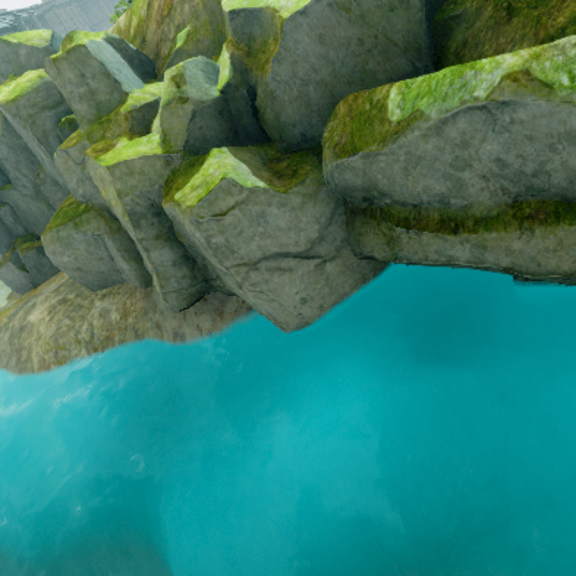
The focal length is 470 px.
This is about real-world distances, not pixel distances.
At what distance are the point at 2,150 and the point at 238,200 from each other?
46.2 feet

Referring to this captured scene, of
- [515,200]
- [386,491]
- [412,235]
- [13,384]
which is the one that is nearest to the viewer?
[515,200]

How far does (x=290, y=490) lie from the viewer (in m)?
11.0

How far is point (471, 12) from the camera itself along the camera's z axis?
9954 mm

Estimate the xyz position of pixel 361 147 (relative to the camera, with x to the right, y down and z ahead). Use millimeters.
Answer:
(1533, -2878, 9355)

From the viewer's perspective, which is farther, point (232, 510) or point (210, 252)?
point (232, 510)

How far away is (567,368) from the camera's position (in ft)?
28.7

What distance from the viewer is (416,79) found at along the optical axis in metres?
8.43

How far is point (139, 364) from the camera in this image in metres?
15.7

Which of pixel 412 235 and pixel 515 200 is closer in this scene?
pixel 515 200

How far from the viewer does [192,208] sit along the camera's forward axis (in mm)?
10450

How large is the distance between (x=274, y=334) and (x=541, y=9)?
31.8ft

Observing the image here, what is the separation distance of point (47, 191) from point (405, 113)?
622 inches

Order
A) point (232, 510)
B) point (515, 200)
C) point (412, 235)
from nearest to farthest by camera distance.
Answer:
point (515, 200), point (412, 235), point (232, 510)

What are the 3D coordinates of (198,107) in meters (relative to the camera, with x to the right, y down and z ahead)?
(-2.07, -4.36, 11.60)

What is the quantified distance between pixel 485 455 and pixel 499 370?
1.88 meters

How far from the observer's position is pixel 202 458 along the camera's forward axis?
13065 mm

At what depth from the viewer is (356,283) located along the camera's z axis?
1185 cm

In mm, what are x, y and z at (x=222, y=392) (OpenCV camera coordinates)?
(-1683, 2813, 13302)

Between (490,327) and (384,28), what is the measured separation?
7.17 meters

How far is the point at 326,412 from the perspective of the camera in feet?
35.3

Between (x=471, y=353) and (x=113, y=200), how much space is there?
9.67 m

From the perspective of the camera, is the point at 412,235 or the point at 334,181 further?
the point at 334,181
